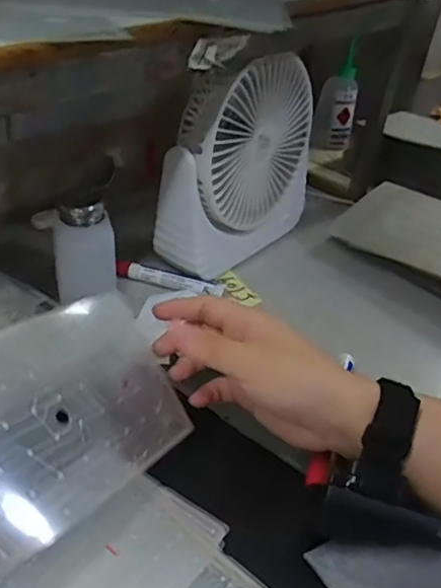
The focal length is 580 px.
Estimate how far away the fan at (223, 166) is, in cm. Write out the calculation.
Edges: (248, 63), (222, 274)
Actual size ≈ 21.3 cm
Apparent size = √((248 - 222)² + (274 - 63)²) = 213 px
Depth = focal length · actual size / apparent size = 580 · 21.3 / 213 = 58.0 cm
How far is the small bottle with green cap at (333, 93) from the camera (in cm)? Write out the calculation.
Edges: (353, 38), (332, 161)
Actual size ≈ 18.2 cm
Apparent size = √((353 - 332)² + (161 - 38)²) = 125 px
Depth = focal length · actual size / apparent size = 580 · 18.2 / 125 = 84.4 cm
